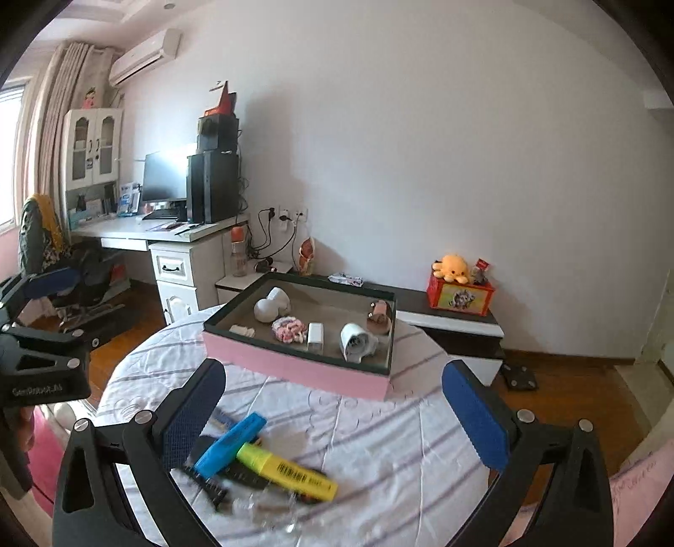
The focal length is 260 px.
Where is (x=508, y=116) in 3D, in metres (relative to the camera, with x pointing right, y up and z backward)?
(0.976, 0.948, -0.939)

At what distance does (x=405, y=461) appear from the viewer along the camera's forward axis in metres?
0.230

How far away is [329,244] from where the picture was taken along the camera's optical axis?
1.435 metres

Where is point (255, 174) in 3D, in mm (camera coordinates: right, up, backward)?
(-439, 659, -1358)

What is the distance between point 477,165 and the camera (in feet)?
3.616

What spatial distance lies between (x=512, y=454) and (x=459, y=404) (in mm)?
39

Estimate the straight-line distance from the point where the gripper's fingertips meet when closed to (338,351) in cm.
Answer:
28.8

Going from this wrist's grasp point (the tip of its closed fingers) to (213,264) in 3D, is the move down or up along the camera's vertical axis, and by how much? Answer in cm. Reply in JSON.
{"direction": "up", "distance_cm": 15.8}

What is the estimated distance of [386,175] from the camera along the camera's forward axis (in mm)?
1232

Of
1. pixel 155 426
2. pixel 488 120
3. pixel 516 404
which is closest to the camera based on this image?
pixel 155 426

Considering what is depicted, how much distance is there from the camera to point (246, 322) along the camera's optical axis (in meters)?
0.447

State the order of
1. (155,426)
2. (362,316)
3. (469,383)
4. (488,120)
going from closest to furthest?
(155,426) < (469,383) < (362,316) < (488,120)

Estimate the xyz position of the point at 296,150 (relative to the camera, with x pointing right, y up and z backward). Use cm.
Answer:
(-19.1, 75.0, -127.0)

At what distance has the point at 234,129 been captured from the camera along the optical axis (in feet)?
3.760

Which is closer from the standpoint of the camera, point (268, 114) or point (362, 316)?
point (362, 316)

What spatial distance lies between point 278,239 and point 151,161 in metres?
1.080

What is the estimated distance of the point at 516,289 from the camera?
1.290 m

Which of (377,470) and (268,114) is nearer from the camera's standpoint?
(377,470)

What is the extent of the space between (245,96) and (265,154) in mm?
433

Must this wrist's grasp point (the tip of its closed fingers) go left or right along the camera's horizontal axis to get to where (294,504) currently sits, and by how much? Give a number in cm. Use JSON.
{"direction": "left", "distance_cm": 3.5}

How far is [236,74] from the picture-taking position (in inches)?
44.38

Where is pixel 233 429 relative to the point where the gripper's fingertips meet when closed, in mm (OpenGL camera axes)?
(-106, -114, -104)

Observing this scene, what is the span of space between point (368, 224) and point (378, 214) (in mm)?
78

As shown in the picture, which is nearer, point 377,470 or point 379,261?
point 377,470

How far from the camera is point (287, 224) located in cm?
142.7

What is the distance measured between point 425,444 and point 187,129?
6.508 feet

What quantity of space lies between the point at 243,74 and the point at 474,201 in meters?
1.562
